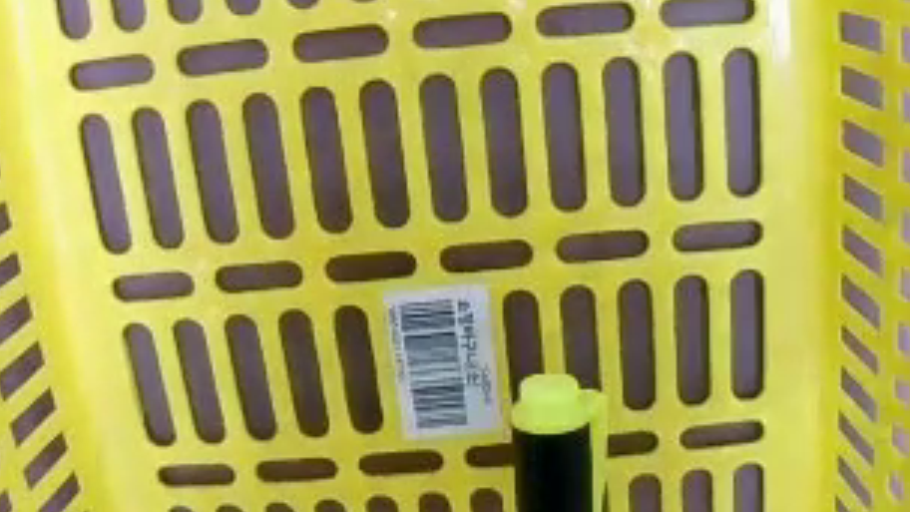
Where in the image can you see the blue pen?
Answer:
can't see any blue pen
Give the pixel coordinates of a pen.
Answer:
x=555, y=492
